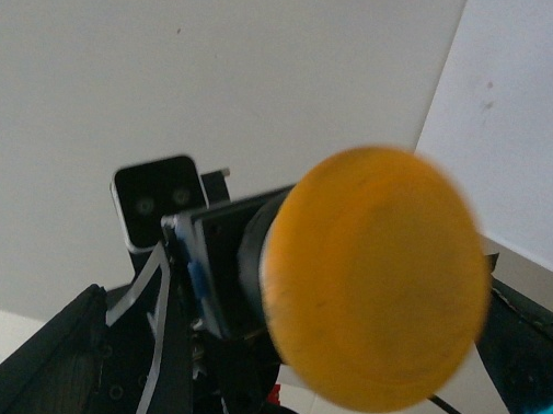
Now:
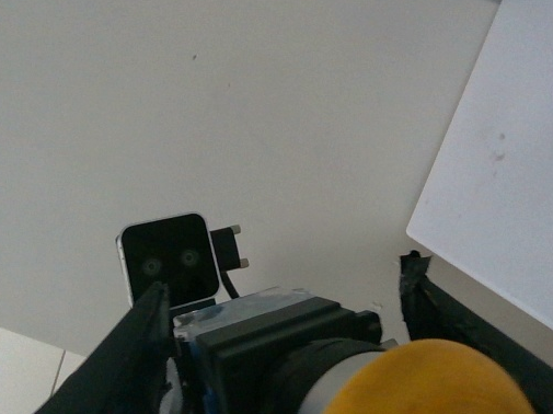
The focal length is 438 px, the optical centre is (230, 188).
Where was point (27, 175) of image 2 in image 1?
[23, 162]
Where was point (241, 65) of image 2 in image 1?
[226, 35]
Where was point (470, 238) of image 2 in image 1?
[464, 188]
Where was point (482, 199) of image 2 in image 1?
[473, 149]
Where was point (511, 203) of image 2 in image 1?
[502, 149]
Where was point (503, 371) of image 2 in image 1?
on the gripper
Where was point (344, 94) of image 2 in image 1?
[331, 57]
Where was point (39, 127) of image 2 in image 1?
[31, 113]
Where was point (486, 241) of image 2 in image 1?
[479, 189]
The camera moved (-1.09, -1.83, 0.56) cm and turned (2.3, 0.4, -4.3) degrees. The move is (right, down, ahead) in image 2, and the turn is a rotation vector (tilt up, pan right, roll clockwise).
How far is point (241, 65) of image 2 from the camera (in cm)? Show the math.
Match in image 1: (226, 35)
Lens distortion: small
With the camera's turn undone = (226, 35) rotated by (-2.3, -0.4, 4.3) degrees = (234, 54)
Parallax in y = 54 − 65 = -11 px
Pixels from centre = 54 − 188 = -134 px
Depth = (focal length × move down − pixels from centre × move ahead) / parallax = (438 × (-1.83) − (-134) × 0.56) / (-11) = (-801.54 − (-75.04)) / (-11) = -726.5 / (-11) = 66.0 cm
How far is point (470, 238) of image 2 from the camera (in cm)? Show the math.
Match in image 1: (464, 188)
Lens distortion: small
With the camera's turn undone = (464, 188) rotated by (-2.3, -0.4, 4.3) degrees = (459, 223)
Parallax in y = 223 − 238 = -15 px
Pixels from centre = 223 − 188 = 35 px
Depth = (focal length × move down − pixels from centre × move ahead) / parallax = (438 × (-1.83) − 35 × 0.56) / (-15) = (-801.54 − 19.6) / (-15) = -821.14 / (-15) = 54.7 cm
